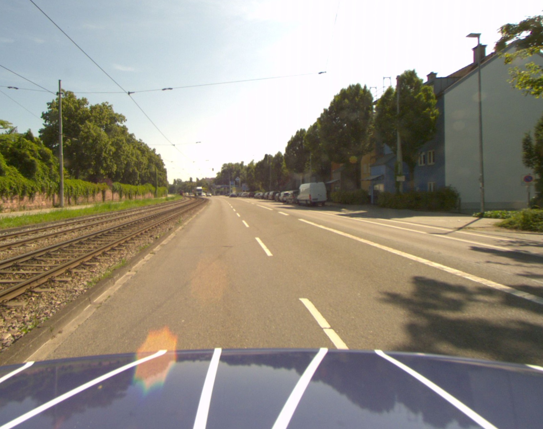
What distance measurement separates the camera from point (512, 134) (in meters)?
27.9

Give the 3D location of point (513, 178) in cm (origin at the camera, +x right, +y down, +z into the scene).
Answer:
(1848, -302, 2819)

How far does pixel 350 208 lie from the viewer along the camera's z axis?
29.8 m

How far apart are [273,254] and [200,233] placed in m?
4.90

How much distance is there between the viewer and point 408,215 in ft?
74.2

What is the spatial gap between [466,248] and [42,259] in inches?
459

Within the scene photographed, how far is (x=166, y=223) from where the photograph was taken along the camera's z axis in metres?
16.2

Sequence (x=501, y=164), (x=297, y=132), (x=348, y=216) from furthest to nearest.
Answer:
(x=297, y=132), (x=501, y=164), (x=348, y=216)

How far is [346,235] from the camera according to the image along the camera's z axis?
39.0 feet

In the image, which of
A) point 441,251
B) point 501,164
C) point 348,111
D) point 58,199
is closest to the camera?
point 441,251

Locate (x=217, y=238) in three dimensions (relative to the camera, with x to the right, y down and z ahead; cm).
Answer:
(-199, 84, 1096)

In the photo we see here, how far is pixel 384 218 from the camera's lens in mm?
20915

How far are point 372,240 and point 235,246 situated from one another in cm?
443

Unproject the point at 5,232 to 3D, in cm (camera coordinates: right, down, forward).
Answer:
(-1057, 76, 1085)

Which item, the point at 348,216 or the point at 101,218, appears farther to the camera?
the point at 348,216

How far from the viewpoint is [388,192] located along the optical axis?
28.4 m

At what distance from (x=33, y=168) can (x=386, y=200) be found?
28.5m

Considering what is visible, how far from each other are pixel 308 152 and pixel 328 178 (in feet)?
21.1

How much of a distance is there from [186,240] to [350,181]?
3455 cm

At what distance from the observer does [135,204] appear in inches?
1227

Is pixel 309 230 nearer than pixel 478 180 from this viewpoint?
Yes

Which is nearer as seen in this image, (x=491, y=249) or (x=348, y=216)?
(x=491, y=249)

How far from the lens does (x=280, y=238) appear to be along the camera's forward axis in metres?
11.3
